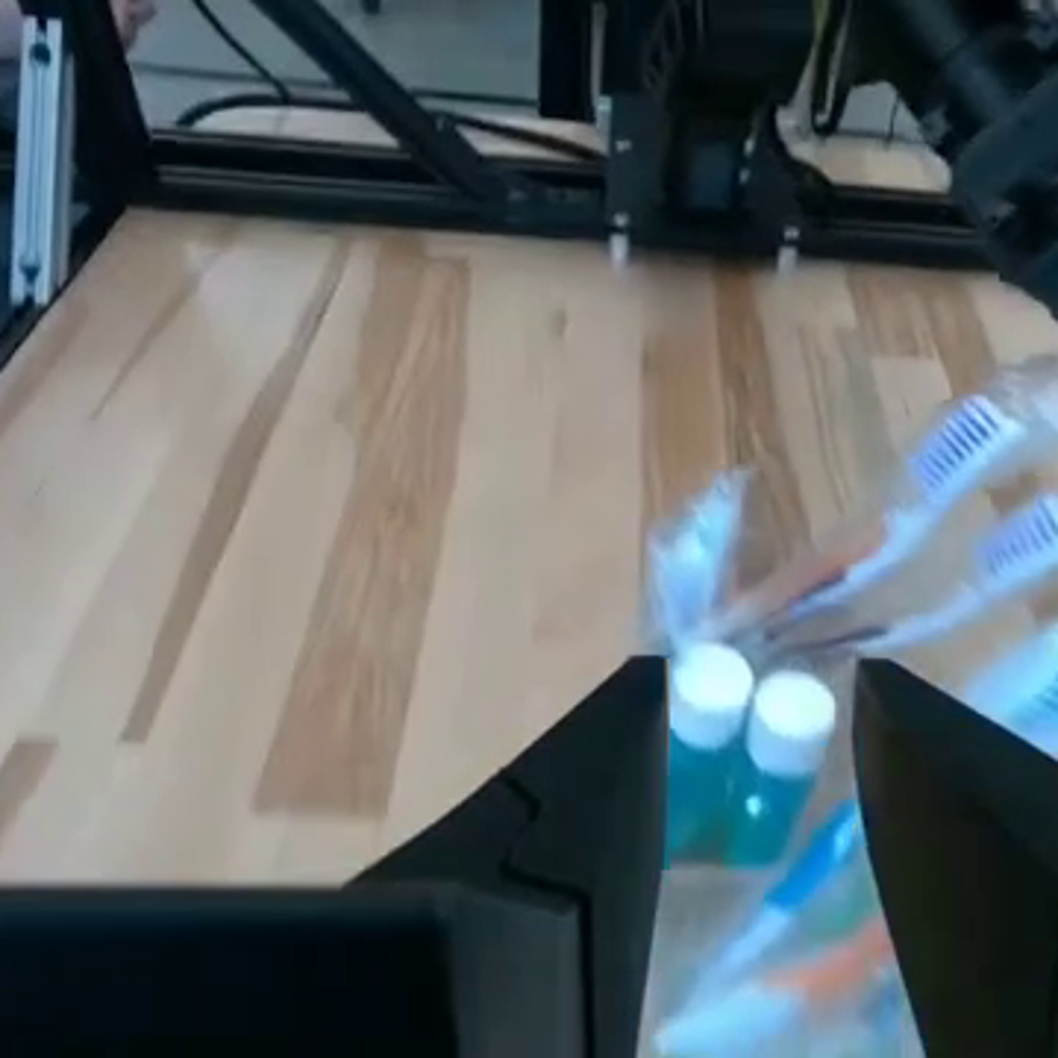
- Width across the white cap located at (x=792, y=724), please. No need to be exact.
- 2 centimetres.
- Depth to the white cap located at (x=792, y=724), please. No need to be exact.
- 25 centimetres.
